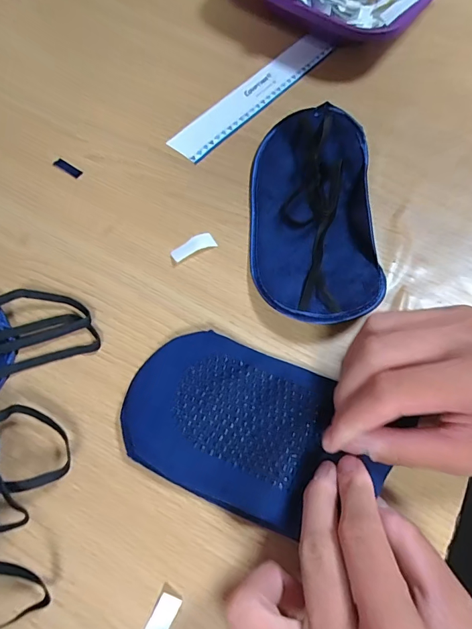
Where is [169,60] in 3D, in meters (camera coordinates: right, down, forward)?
(-0.062, -0.235, 0.365)

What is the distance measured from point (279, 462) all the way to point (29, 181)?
274 mm

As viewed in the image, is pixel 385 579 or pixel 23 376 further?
pixel 23 376

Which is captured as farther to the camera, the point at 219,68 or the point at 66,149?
the point at 219,68

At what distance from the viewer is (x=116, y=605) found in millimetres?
198

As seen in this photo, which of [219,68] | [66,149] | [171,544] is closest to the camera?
[171,544]

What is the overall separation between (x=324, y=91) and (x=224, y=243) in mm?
184

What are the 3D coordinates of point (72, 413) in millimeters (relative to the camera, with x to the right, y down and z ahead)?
(-97, 59, 235)

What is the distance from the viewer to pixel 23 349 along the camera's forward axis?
0.247 metres

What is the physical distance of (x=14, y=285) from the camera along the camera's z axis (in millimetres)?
267

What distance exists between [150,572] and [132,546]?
0.016 metres

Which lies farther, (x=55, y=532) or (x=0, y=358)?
(x=0, y=358)

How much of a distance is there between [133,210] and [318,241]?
13.9 centimetres

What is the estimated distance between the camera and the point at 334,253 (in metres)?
0.277

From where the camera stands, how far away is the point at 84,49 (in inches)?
14.55

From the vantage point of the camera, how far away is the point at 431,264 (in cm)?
28.7

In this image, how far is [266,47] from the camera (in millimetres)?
401

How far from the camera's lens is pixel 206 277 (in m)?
0.276

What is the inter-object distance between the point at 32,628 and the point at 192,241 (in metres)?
0.235

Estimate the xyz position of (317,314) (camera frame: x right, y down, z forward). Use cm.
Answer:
(5.1, 0.0, 24.7)

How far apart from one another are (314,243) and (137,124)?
0.607 feet

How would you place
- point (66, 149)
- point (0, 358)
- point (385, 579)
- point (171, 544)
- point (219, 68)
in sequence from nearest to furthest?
point (385, 579)
point (171, 544)
point (0, 358)
point (66, 149)
point (219, 68)

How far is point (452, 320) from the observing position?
19.2 cm
